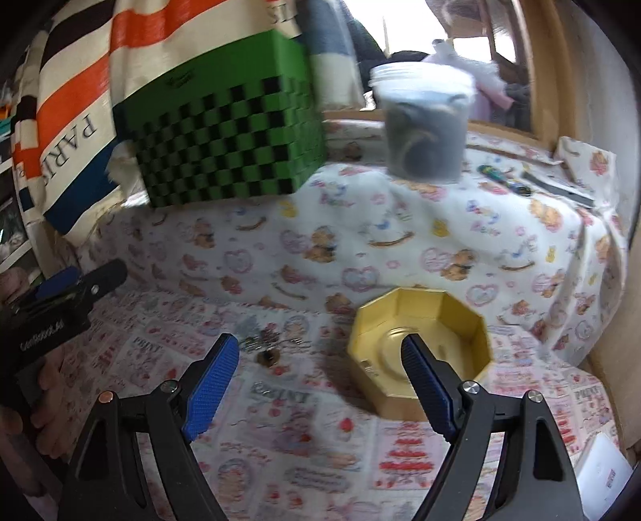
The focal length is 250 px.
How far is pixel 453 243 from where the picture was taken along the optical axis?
193mm

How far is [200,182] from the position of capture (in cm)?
18.9

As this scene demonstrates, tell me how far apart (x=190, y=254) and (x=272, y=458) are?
238 mm

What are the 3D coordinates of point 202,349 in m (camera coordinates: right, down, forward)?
(-0.128, 0.085, 0.234)

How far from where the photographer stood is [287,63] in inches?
5.19

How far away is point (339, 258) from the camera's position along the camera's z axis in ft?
0.756

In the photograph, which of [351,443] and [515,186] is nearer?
[351,443]

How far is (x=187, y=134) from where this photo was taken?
0.162 m

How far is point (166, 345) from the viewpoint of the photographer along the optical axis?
0.231 metres

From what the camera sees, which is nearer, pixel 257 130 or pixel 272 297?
pixel 257 130

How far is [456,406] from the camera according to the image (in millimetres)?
61

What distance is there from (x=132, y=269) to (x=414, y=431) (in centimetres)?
44.2

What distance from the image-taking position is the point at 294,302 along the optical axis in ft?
0.915

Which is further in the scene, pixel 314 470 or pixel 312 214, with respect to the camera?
pixel 312 214

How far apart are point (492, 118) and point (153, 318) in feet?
2.001

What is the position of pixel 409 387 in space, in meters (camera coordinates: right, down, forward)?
(0.075, 0.100, 0.183)

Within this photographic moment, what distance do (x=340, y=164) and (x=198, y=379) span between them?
9.31 inches

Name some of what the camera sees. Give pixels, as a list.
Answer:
- gold octagonal box [382, 386]
- white card [605, 469]
- clear plastic tub [425, 124]
